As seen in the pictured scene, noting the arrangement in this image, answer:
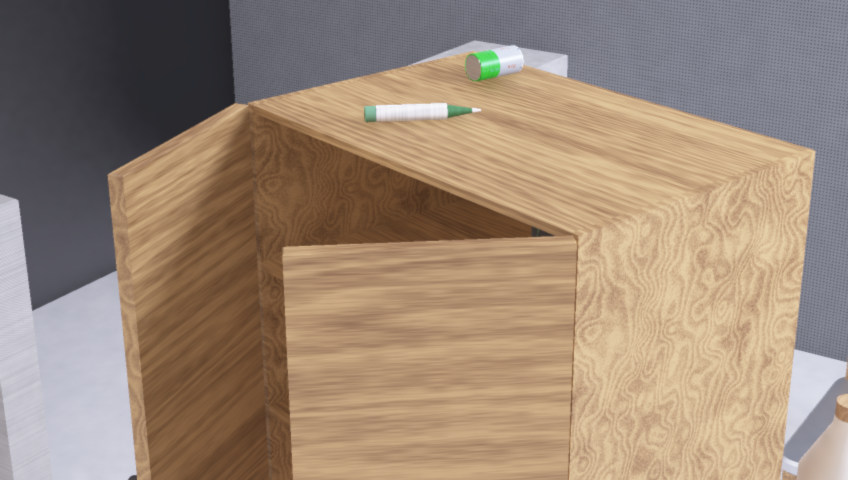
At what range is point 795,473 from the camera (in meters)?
2.740

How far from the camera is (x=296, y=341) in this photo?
3.159ft

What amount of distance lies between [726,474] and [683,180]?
0.272 m

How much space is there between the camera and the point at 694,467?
1143mm

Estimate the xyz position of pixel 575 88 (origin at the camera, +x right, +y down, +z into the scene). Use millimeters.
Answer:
(138, -138, 1289)

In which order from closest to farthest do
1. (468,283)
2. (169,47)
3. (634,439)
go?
(468,283) → (634,439) → (169,47)

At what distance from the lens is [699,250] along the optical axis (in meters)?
1.060

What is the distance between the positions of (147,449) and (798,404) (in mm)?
2998

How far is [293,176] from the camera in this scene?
4.267 ft

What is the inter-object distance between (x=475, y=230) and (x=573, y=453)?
0.384 meters

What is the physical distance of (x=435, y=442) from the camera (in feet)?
3.290

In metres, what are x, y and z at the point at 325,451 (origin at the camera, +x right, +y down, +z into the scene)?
(-0.069, 0.149, 0.998)

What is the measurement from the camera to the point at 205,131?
118.5cm

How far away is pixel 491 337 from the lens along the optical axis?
975 millimetres

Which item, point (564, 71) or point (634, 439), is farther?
point (564, 71)

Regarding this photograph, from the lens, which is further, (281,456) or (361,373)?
(281,456)

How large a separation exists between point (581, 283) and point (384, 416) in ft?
0.545
